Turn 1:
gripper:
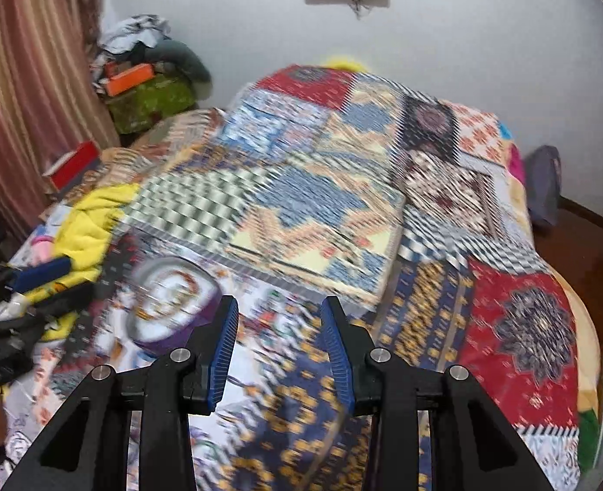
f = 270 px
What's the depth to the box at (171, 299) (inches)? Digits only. 9.0
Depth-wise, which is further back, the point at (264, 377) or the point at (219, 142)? point at (219, 142)
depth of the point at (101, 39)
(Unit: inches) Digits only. 37.4
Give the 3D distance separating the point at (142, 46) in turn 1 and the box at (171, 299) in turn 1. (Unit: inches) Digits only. 62.0
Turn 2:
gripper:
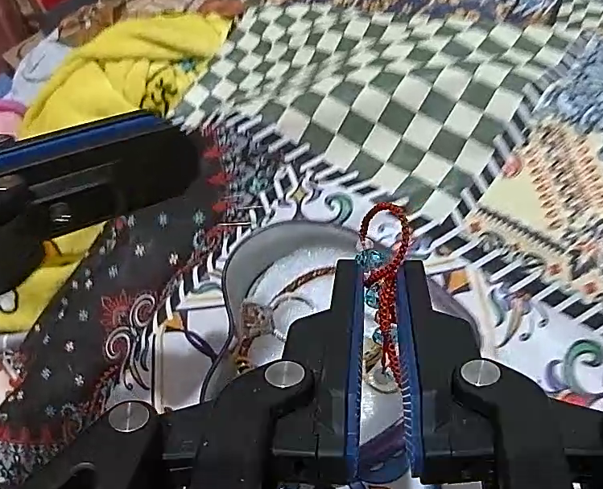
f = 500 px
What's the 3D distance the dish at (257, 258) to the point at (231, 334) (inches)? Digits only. 1.4
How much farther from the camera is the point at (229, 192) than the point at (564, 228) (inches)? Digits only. 2.9
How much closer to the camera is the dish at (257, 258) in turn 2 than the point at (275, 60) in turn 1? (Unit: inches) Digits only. 40.5
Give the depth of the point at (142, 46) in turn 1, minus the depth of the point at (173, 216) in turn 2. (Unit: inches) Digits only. 28.5
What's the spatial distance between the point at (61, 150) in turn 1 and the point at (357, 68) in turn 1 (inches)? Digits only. 73.0
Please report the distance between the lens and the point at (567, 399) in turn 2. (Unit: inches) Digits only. 6.6
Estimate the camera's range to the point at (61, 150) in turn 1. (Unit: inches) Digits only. 44.2
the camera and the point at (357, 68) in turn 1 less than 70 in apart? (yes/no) Yes.
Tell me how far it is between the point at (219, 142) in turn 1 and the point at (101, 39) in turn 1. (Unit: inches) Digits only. 62.3
